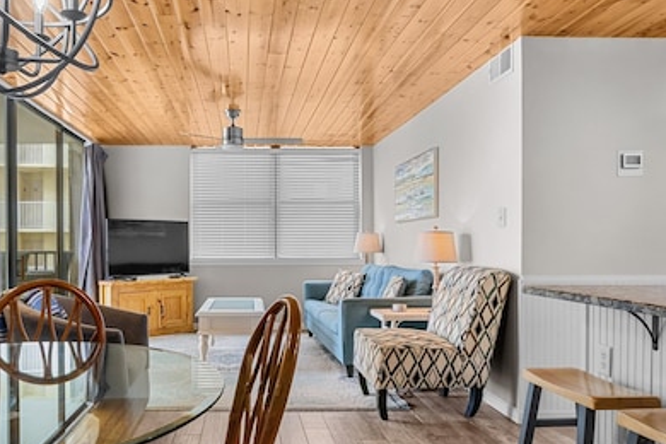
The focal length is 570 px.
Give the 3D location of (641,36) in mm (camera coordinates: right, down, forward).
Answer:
(1813, -1095, 3768)

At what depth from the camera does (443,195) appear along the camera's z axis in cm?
505

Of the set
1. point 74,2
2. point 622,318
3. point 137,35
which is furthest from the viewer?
point 137,35

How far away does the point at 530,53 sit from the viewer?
370 centimetres

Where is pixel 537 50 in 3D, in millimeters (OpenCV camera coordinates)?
(1207, -1025, 3712)

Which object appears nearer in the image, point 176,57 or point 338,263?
point 176,57

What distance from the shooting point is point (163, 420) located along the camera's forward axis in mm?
1157

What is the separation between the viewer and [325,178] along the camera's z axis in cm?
759

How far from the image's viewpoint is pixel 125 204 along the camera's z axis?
7015 millimetres

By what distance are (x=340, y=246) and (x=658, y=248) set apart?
4220mm

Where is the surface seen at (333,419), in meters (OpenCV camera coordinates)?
(0.00, 1.25, 3.57)

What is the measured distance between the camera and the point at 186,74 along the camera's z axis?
4174 mm

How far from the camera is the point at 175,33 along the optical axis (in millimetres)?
3356

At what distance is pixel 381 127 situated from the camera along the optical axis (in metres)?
6.44

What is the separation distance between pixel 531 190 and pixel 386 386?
1.49 meters

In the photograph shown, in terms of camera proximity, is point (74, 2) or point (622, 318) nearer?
point (74, 2)

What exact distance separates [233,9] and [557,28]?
6.19 ft

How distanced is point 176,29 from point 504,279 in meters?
2.52

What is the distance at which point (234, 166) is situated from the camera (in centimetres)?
737

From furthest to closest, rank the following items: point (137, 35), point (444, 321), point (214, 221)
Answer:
1. point (214, 221)
2. point (444, 321)
3. point (137, 35)

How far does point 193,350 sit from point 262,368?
442 centimetres

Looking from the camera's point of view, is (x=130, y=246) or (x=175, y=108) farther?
(x=130, y=246)

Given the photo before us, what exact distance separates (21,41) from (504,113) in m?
3.08
